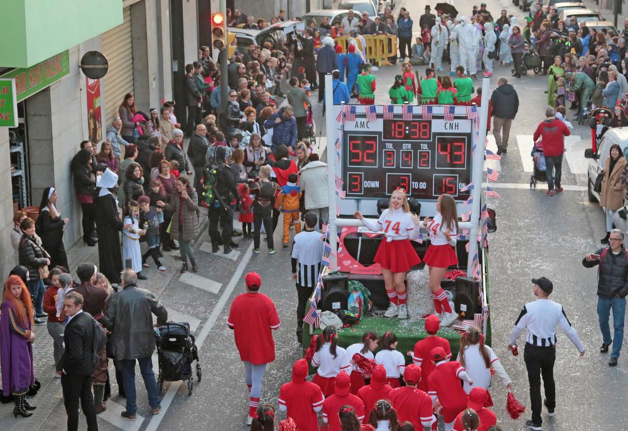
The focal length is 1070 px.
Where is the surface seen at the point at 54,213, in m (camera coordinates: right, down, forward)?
(-3.78, -0.03, 15.55)

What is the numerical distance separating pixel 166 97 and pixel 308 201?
392 inches

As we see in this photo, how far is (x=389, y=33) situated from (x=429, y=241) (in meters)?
24.8

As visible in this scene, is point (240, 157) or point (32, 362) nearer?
point (32, 362)

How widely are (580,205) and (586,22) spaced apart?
60.9 feet

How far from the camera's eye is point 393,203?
521 inches

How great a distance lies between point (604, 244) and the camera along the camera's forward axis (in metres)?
18.7

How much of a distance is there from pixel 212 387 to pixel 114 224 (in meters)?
3.80

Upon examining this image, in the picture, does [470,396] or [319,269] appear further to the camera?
[319,269]

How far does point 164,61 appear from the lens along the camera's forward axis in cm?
2639

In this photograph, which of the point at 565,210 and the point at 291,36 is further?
the point at 291,36

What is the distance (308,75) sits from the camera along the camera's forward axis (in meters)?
32.6

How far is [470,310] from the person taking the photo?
13359 millimetres

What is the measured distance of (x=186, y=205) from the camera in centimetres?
1697

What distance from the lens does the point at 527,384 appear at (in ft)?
44.1

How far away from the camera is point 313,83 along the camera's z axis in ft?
107

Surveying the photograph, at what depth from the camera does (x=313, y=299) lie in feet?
44.3

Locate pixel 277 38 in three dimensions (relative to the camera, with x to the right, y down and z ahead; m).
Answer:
(-1.15, -5.61, 33.94)

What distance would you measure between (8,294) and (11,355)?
27.9 inches

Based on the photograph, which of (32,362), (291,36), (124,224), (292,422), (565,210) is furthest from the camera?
(291,36)

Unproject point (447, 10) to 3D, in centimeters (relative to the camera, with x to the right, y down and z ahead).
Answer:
(547, -841, 4384)

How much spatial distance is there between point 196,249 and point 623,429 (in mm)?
8863

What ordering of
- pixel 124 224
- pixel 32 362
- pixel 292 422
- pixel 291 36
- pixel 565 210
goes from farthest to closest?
pixel 291 36
pixel 565 210
pixel 124 224
pixel 32 362
pixel 292 422
